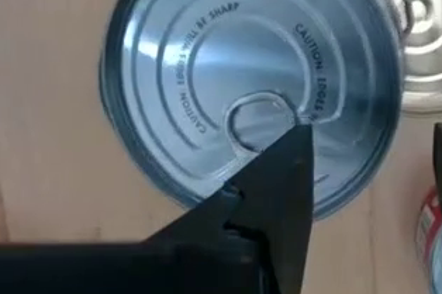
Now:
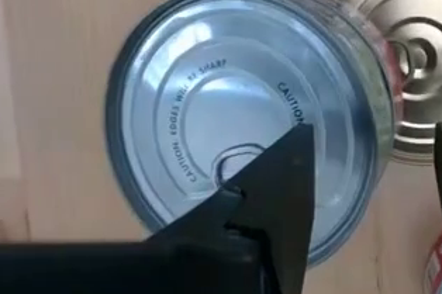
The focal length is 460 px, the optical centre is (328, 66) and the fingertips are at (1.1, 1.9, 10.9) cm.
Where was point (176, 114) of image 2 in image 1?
[183, 63]
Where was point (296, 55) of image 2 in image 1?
out of view
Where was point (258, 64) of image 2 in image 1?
[273, 6]
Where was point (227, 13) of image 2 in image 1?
out of view
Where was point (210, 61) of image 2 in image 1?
[221, 4]
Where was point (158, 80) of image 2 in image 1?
[163, 28]
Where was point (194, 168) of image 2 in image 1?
[204, 118]
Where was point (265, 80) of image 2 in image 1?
[281, 23]
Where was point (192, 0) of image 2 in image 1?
out of view
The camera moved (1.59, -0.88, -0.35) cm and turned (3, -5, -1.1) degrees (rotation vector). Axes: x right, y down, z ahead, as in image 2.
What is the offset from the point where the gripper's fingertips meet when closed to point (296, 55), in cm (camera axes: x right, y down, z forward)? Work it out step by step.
Same point in image 1: out of view, so can't triangulate
Depth ≈ 11.8 cm
Right of the camera = (x − centre x) × depth ÷ focal length = (296 − 328) × 11.8 ÷ 460 = -0.8 cm
Down from the camera = (y − centre y) × depth ÷ focal length = (55 − 66) × 11.8 ÷ 460 = -0.3 cm
Offset = (right, down, depth) − fingertips = (-0.8, -0.3, 11.8) − (1.1, 1.9, 10.9) = (-1.9, -2.2, 0.9) cm
Would closing now pinch that exact spot? no
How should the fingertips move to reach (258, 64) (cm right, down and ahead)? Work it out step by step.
Same point in image 1: (273, 6)
Lens distortion: small
Without the rotation = (273, 6) rotated by (-3, 5, 1.1) degrees = (315, 30)
Parallax in x = 315 − 258 = 57 px
Pixels from centre = 315 − 328 = -13 px
Depth = (focal length × move right − pixels from centre × move ahead) ÷ parallax = (460 × 1.59 − (-13) × (-0.35)) ÷ 57 = (731.4 − 4.55) ÷ 57 = 726.85 ÷ 57 = 12.8 cm
Right of the camera = (x − centre x) × depth ÷ focal length = (258 − 328) × 12.8 ÷ 460 = -1.9 cm
Down from the camera = (y − centre y) × depth ÷ focal length = (64 − 66) × 12.8 ÷ 460 = -0.1 cm
Offset = (right, down, depth) − fingertips = (-1.9, -0.1, 12.8) − (1.1, 1.9, 10.9) = (-3.0, -2.0, 1.9) cm
Would closing now pinch that exact spot? no
